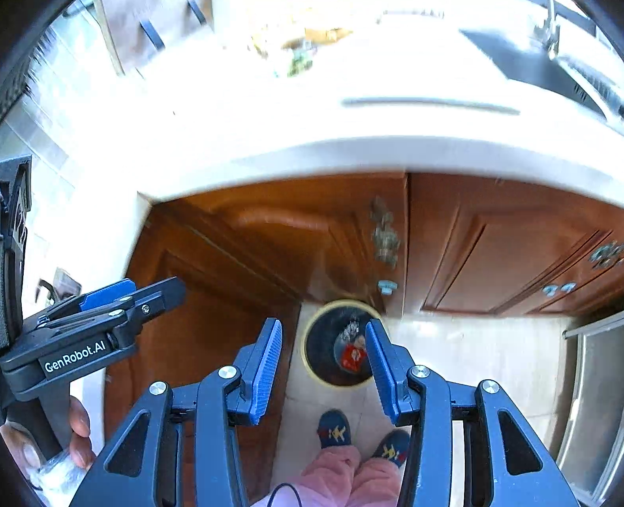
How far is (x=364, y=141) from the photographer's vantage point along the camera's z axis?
160 mm

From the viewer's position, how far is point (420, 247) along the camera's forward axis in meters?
0.312

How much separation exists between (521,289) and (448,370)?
1.280 ft

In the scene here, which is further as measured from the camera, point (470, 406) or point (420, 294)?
point (420, 294)

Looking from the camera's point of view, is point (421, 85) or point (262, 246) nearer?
point (421, 85)

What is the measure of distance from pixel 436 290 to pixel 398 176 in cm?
37.8

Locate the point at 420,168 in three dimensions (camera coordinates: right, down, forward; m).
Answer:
(0.083, -0.067, 0.169)

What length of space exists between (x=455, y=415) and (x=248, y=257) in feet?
1.521

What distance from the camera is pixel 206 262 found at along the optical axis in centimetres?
42.9

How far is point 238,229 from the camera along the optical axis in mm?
359

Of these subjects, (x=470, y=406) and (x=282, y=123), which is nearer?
(x=470, y=406)

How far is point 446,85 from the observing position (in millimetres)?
146

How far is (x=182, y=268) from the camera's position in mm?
375

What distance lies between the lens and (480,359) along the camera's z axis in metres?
0.599

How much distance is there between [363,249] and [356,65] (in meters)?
0.235

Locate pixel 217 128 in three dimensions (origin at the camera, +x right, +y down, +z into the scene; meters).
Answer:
(-0.108, -0.143, 0.238)

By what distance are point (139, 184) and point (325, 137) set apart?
0.866 feet

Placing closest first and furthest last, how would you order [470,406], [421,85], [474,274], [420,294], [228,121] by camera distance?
[470,406], [421,85], [228,121], [474,274], [420,294]

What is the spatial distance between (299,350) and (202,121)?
2.518 ft

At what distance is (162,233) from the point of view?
32.3cm

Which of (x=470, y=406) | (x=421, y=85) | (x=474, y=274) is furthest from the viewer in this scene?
(x=474, y=274)

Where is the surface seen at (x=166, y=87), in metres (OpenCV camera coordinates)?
(-0.273, -0.313, 0.316)

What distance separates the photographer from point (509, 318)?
2.000ft
